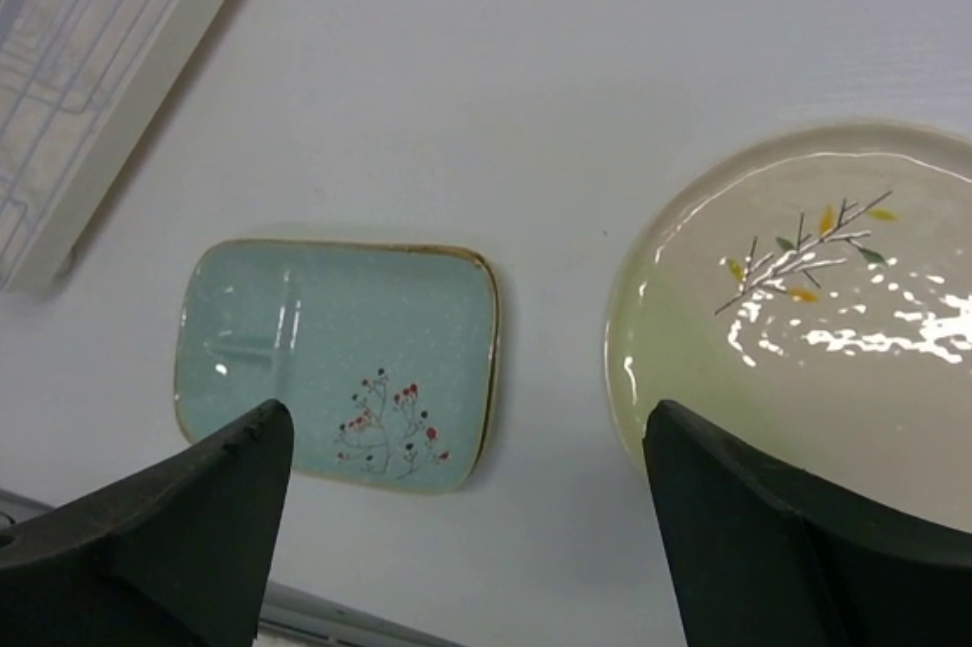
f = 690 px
Operator: Someone directly behind the camera, looking where it looks, wants to face the round plate near <825, 296>. Should they turn right or left?
Robot: Right
Operator: Which half, bottom or top, does the round plate near <825, 296> occupy after the frame is given a three-quarter turn clockwise?
Robot: Top
